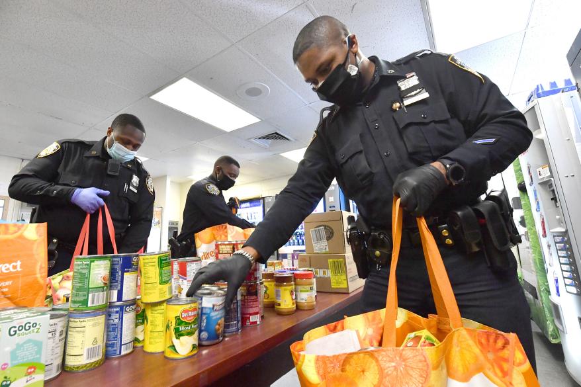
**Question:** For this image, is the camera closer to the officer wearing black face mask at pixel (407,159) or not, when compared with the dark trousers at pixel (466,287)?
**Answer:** no

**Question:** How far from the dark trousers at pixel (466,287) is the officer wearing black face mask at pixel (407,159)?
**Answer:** around 0.341 m

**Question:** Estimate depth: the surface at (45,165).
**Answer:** around 1.410 m

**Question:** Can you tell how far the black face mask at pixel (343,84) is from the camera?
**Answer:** around 0.942 m

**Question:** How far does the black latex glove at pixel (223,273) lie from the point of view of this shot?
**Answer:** around 0.784 m

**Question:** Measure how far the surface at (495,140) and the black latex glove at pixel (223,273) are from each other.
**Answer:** around 0.730 m

